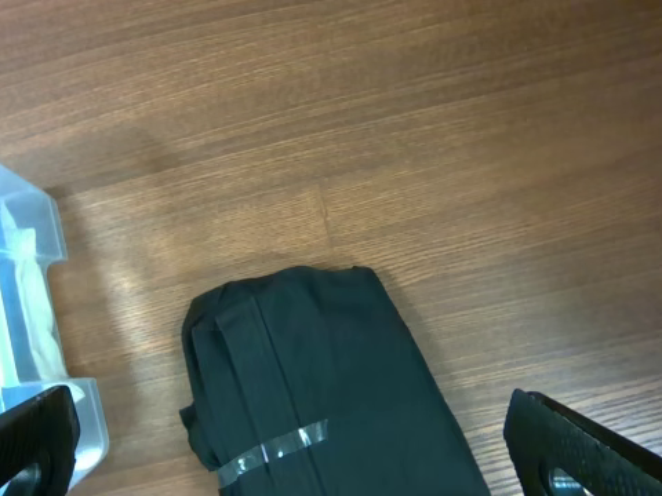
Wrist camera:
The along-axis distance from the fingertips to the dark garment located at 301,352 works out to 0.184 metres.
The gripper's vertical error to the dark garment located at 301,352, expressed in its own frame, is 0.127 metres down.
